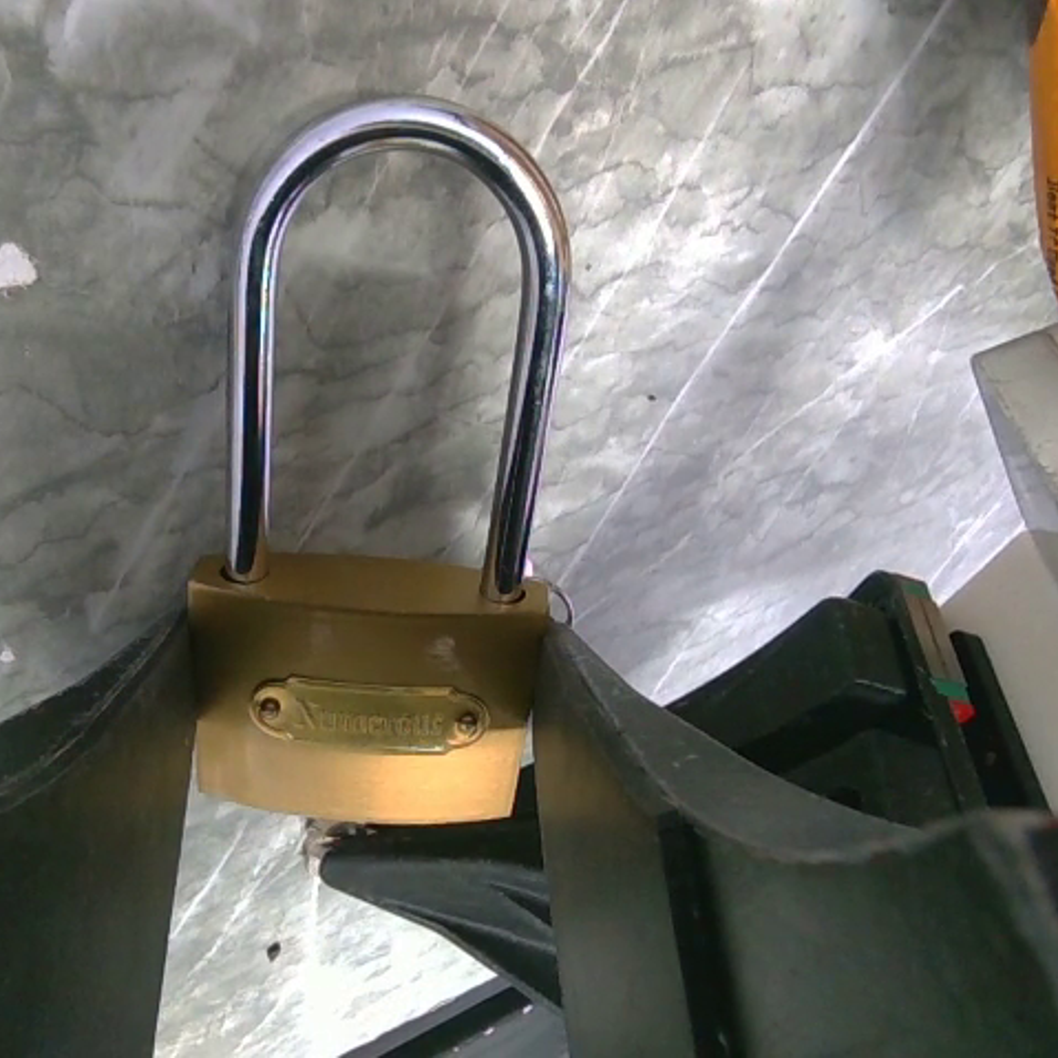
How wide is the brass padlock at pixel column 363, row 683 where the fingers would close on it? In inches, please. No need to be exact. about 2 inches
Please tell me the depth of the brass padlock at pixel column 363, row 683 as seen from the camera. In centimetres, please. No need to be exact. about 14 centimetres
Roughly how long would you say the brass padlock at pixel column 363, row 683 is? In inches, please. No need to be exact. about 4 inches
